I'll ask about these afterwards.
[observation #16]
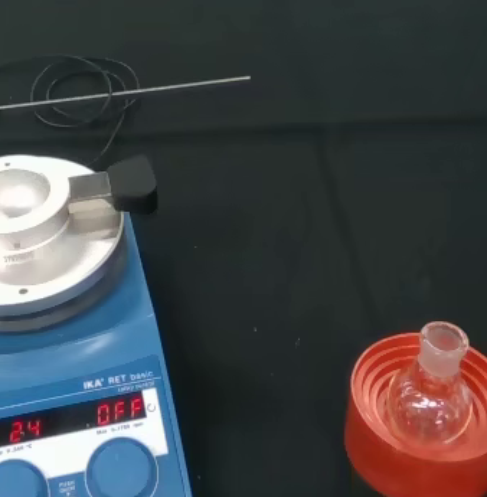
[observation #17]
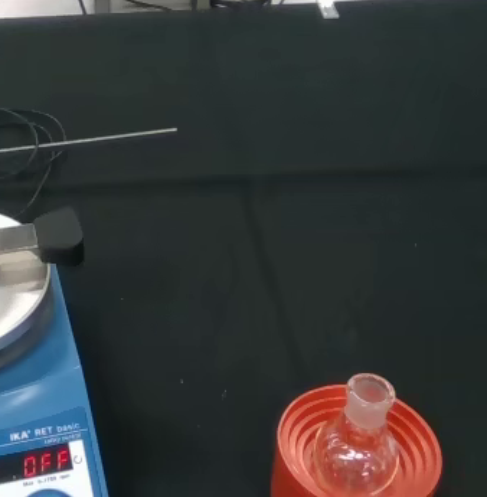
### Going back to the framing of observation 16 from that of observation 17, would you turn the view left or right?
left

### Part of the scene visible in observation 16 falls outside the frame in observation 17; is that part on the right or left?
left

